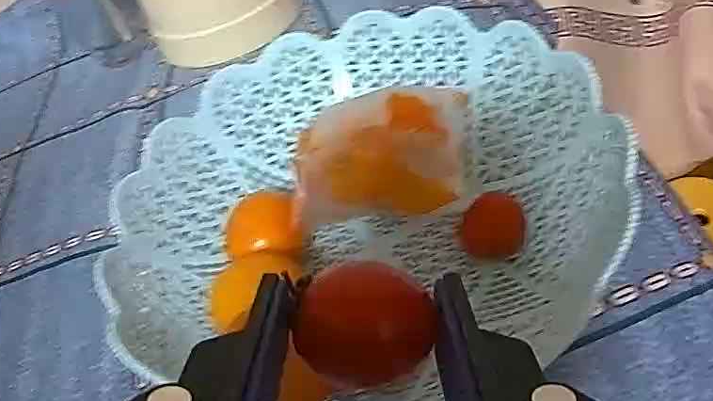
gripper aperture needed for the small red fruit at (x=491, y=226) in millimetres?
About 27 mm.
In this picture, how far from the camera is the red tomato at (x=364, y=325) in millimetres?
About 104 mm.
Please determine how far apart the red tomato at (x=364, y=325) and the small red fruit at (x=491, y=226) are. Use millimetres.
About 128 mm.
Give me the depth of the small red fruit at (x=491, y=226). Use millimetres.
About 220 mm.
